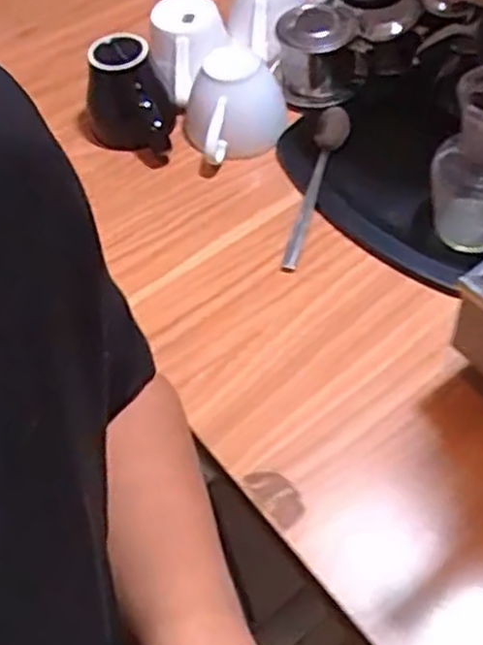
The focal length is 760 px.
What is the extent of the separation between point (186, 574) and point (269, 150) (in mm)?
430

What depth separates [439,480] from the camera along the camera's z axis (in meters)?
0.472

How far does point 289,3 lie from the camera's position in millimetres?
691

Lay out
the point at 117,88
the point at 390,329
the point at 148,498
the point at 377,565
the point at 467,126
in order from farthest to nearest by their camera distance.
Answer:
1. the point at 117,88
2. the point at 390,329
3. the point at 467,126
4. the point at 377,565
5. the point at 148,498

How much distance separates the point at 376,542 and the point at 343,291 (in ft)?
0.617

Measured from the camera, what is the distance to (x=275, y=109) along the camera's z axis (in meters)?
0.651

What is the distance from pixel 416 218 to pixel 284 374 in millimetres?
180

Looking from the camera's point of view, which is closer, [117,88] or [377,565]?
[377,565]

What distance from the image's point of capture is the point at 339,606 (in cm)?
43.6

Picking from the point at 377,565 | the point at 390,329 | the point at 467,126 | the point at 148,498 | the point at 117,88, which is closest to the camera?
the point at 148,498

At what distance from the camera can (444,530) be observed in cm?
45.3

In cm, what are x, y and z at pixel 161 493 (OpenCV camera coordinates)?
(-3.5, 7.6, 34.7)

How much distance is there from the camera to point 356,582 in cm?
44.1

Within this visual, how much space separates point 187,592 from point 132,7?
81.5cm

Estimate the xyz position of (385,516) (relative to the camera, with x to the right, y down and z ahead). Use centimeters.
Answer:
(8.8, 11.7, 46.1)

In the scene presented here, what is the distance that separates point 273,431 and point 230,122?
0.934 ft

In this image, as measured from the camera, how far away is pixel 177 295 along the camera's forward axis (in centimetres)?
57.9

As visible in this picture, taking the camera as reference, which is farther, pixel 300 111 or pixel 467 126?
pixel 300 111

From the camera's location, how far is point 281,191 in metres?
0.631

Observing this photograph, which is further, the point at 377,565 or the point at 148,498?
the point at 377,565

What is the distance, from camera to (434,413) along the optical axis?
19.65 inches

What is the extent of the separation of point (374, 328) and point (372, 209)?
115 mm

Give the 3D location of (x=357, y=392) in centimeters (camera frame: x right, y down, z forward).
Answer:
(7.9, 4.7, 51.6)
